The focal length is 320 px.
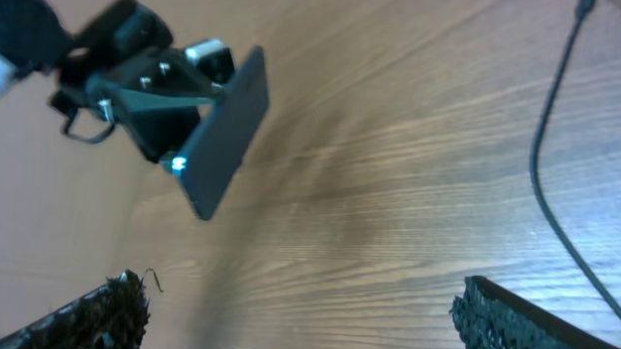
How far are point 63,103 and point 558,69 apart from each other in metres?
0.50

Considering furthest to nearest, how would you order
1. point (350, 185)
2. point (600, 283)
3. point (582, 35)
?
point (350, 185) → point (582, 35) → point (600, 283)

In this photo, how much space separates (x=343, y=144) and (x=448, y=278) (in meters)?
0.22

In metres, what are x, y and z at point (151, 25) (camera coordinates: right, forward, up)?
(-0.171, 0.340, 0.160)

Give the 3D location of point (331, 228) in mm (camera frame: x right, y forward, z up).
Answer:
(27, 404, -68)

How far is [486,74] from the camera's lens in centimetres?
33.4

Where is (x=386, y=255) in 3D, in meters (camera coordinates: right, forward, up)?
(0.080, 0.342, -0.086)

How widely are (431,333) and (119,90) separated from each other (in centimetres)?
33.1

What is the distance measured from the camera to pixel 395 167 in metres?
0.37

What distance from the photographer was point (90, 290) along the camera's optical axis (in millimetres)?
868

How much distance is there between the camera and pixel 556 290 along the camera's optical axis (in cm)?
23.8

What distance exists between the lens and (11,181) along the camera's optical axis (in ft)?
2.54

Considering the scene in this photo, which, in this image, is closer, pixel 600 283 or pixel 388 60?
pixel 600 283

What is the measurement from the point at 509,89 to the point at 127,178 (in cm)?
99.9

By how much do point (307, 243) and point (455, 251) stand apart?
0.623 ft

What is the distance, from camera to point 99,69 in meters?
0.31

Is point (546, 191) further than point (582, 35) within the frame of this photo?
No

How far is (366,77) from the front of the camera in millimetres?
456

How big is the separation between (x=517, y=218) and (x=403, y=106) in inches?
7.19

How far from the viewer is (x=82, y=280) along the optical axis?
2.813 ft

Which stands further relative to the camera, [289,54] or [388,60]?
[289,54]

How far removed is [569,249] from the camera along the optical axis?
0.24 meters

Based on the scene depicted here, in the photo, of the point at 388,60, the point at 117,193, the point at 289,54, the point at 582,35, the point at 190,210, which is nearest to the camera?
the point at 582,35
